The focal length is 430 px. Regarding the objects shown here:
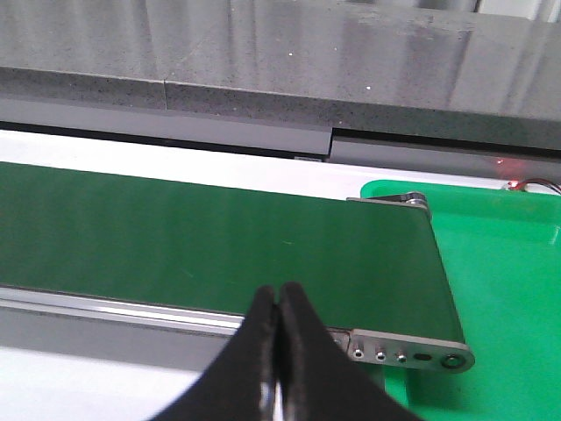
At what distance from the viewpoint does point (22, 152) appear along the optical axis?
22.70 inches

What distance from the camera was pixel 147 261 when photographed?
1.083ft

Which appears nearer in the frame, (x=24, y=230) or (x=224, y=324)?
(x=224, y=324)

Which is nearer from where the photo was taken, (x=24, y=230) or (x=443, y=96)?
(x=24, y=230)

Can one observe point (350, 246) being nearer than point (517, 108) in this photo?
Yes

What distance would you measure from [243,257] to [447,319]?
6.08 inches

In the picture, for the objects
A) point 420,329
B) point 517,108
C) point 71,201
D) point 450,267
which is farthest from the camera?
point 517,108

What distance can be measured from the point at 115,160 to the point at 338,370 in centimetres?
55.4

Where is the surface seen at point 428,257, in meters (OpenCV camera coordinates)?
(0.123, 0.046, 0.353)

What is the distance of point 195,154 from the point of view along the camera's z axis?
59.7 cm

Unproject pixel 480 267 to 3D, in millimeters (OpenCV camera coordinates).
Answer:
(209, 69, 447)

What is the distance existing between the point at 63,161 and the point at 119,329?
0.322 m

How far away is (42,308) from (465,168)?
51.9 centimetres

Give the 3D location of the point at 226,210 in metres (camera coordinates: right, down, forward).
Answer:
(-0.046, 0.010, 0.387)

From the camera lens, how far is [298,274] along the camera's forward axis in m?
0.330

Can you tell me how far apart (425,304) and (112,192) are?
0.284 meters

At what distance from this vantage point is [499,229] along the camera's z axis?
498 millimetres

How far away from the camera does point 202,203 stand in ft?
1.295

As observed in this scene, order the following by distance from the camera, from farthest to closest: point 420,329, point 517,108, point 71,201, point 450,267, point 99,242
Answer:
point 517,108, point 450,267, point 71,201, point 99,242, point 420,329

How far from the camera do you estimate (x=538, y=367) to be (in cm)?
35.2

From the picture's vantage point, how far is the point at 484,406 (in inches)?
12.68

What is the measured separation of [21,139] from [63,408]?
16.85 inches

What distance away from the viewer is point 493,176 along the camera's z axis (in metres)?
0.590
